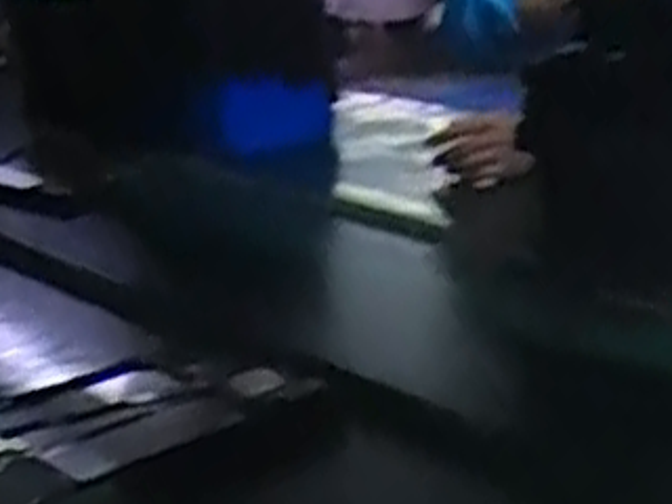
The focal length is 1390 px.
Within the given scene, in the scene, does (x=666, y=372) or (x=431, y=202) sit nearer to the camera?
(x=666, y=372)

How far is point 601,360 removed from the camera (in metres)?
1.100

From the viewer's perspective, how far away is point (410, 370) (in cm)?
154.9

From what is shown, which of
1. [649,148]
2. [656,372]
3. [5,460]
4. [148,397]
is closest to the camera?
[5,460]

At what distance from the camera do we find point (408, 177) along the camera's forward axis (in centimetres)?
160.4

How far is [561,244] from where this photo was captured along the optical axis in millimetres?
1377

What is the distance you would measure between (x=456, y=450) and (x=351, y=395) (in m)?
0.094

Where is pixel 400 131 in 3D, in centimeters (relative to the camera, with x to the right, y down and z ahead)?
(9.1, -17.2, 200.0)

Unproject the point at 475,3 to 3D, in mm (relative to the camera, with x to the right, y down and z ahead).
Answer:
(163, -292, 1654)

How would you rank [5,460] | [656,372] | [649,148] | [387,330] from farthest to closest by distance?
[387,330] → [649,148] → [656,372] → [5,460]

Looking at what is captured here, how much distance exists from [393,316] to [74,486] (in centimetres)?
73.1

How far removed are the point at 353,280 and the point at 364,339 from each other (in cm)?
6.8

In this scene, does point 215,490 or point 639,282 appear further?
point 639,282

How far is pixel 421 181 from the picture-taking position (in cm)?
160.6

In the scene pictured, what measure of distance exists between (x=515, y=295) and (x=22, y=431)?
2.183 ft

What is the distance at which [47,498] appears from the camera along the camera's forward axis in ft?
2.732

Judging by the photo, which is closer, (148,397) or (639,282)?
(148,397)

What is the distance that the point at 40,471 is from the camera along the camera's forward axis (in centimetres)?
86.0

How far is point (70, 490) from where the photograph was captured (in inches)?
33.20

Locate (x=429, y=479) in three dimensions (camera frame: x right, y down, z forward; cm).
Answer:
(6.7, 16.4, 100.4)

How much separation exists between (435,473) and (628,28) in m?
0.474

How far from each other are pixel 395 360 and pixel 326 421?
58.2 cm

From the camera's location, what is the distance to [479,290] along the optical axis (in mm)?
1467
